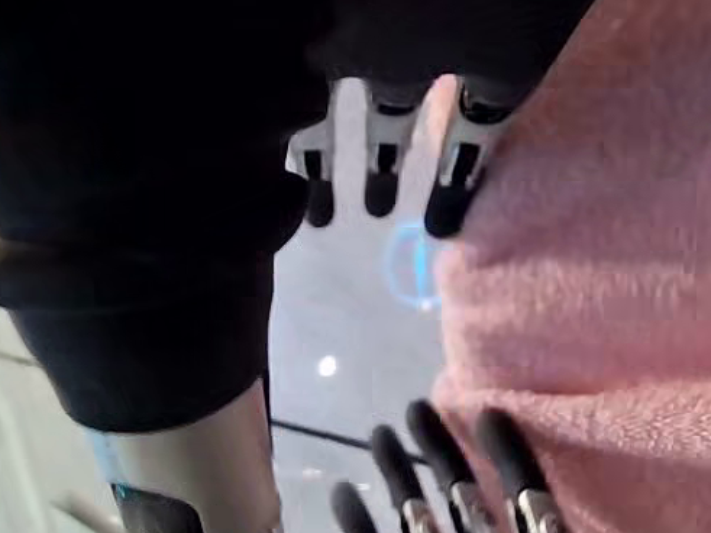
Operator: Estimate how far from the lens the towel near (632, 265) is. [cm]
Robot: Roughly 13cm
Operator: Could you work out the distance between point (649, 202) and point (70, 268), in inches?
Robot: Roughly 5in
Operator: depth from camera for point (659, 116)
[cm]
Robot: Roughly 12cm
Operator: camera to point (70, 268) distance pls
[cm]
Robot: Roughly 5cm
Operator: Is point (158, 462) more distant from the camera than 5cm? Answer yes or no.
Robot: Yes
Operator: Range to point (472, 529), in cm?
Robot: Roughly 13cm
